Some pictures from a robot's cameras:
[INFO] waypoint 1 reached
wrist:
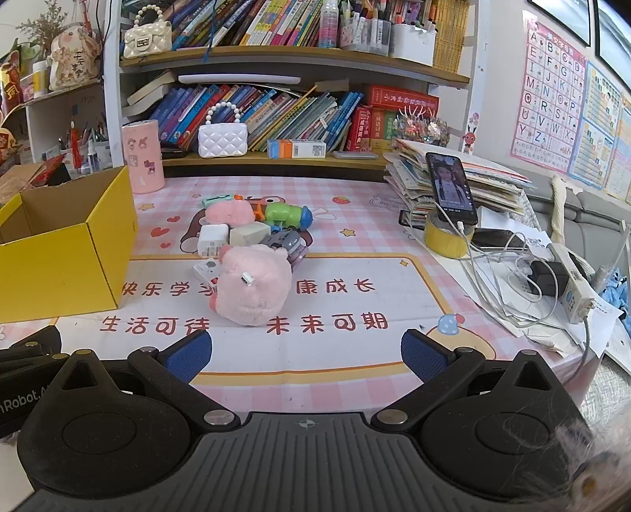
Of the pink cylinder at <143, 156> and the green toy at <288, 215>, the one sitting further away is the pink cylinder.
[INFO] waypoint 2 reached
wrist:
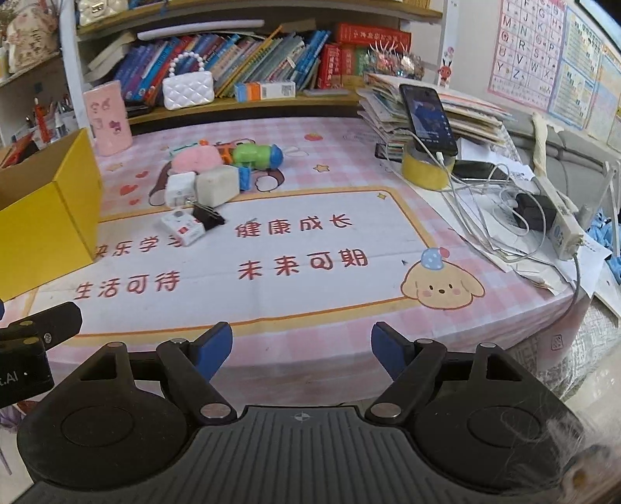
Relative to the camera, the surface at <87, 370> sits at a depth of 63 millimetres.
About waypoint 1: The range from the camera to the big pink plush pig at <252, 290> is 264 millimetres.
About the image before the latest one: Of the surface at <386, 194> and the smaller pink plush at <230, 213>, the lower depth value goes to the smaller pink plush at <230, 213>.
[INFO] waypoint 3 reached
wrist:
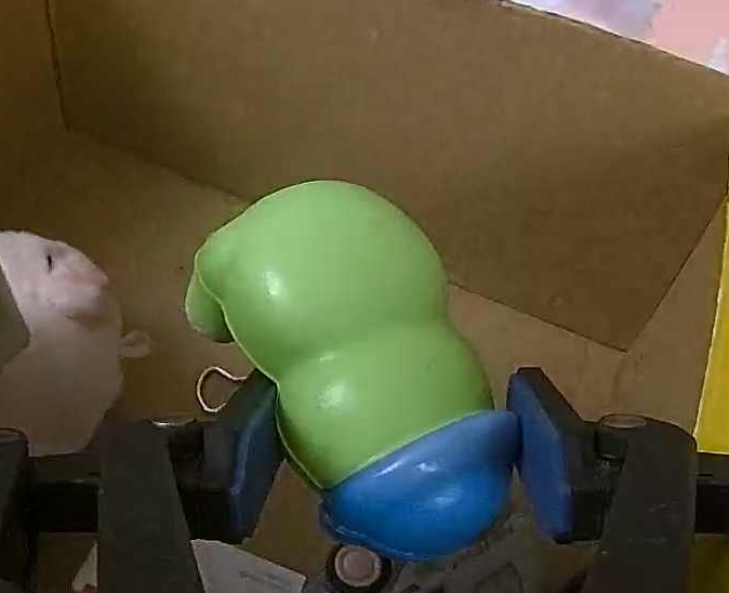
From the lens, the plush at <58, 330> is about 195 millimetres away.
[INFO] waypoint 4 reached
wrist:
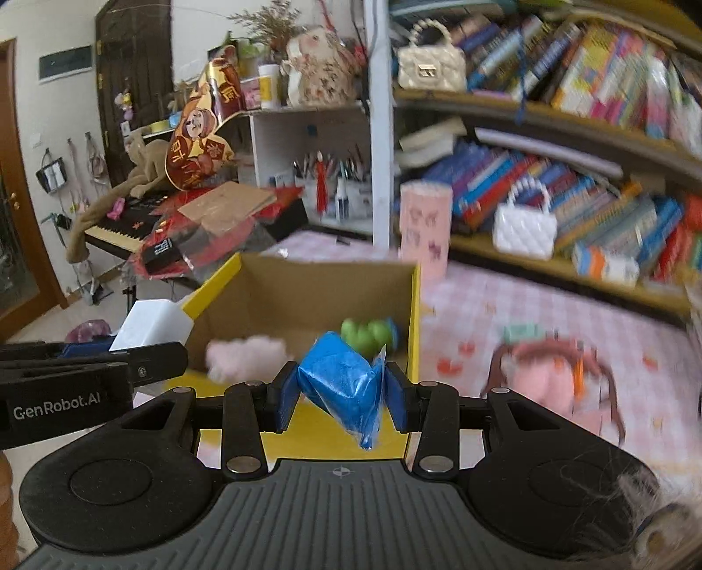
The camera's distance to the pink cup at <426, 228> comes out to 505 millimetres.
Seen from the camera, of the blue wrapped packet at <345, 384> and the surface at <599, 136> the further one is the surface at <599, 136>.
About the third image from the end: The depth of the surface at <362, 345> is 231 millimetres.
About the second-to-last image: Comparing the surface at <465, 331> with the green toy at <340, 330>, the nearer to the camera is the green toy at <340, 330>.
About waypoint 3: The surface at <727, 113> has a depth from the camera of 184 millimetres.
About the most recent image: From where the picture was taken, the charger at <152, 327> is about 153 millimetres away.
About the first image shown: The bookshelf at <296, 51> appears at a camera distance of 560 millimetres.
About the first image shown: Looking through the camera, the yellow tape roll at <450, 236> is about 424 millimetres away.
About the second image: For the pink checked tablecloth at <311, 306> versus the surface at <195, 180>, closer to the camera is the pink checked tablecloth at <311, 306>.
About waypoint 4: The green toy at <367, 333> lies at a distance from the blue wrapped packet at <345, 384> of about 264 millimetres.
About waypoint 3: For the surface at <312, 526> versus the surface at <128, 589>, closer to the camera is the surface at <128, 589>.
